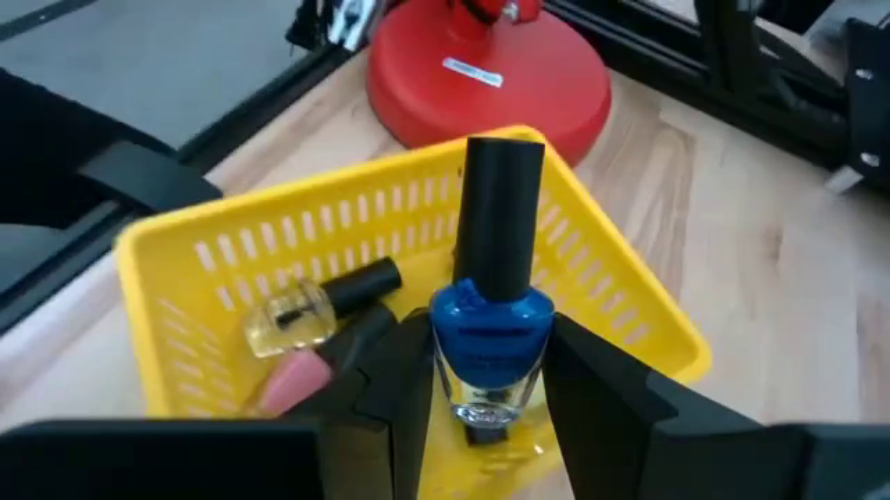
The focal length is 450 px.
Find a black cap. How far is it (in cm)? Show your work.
Position in the image: (502, 209)
Opposite edges: (489, 298), (507, 140)
Size in the image = sqrt((507 - 489)^2 + (298 - 140)^2) = 159 px
Actual size: about 3.2 cm
Distance from the camera = focal length * actual size / size in the image = 450 * 3.2 / 159 = 9.1 cm
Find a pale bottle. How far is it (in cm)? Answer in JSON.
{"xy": [313, 309], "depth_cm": 17.2}
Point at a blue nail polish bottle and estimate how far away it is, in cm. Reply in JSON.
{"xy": [490, 327], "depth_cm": 9.0}
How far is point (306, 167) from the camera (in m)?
0.227
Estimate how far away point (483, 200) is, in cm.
9.0
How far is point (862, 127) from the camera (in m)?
0.283
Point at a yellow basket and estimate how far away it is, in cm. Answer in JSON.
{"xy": [209, 238], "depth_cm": 14.6}
